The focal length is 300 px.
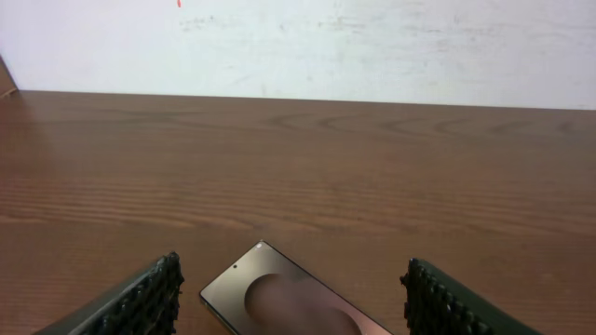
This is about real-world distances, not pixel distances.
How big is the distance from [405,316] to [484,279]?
0.307ft

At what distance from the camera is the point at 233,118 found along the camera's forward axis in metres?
0.526

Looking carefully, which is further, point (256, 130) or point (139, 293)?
point (256, 130)

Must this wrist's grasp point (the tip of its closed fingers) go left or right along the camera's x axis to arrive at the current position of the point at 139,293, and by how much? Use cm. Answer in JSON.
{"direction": "left", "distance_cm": 3.8}

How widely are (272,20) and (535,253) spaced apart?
501 millimetres

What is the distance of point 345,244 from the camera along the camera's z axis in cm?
30.9

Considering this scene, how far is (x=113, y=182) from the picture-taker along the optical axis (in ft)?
1.222

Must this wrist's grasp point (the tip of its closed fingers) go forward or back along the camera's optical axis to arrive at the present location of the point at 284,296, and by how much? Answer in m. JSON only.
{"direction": "forward", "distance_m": 0.154}

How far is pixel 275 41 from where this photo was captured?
544mm

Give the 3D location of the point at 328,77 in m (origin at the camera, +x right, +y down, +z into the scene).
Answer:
(0.053, -0.174, 0.583)

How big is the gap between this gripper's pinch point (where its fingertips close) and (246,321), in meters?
0.167

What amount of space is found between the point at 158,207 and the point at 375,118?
1.271 feet

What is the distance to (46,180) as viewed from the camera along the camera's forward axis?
36.8 cm

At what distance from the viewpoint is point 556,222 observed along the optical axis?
1.140ft

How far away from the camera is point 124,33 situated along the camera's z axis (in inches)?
21.07

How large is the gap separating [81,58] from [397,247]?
63.3 cm

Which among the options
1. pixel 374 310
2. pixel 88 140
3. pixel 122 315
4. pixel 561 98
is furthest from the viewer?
pixel 561 98

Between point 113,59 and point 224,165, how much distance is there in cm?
35.0

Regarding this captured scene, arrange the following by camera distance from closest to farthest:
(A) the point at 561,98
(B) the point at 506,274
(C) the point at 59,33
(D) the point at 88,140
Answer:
(B) the point at 506,274, (D) the point at 88,140, (C) the point at 59,33, (A) the point at 561,98

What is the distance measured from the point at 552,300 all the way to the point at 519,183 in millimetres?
186

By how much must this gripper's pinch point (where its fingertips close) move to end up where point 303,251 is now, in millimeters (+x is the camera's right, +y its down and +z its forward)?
(3, 49, 204)

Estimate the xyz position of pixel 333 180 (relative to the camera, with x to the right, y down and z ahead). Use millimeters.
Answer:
(43, 17, 395)

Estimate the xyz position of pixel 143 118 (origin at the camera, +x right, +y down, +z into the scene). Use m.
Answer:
(-0.266, -0.084, 0.512)

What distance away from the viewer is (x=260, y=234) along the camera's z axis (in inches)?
12.39

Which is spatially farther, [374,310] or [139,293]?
[374,310]

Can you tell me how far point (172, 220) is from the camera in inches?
12.81

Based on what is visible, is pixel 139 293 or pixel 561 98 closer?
pixel 139 293
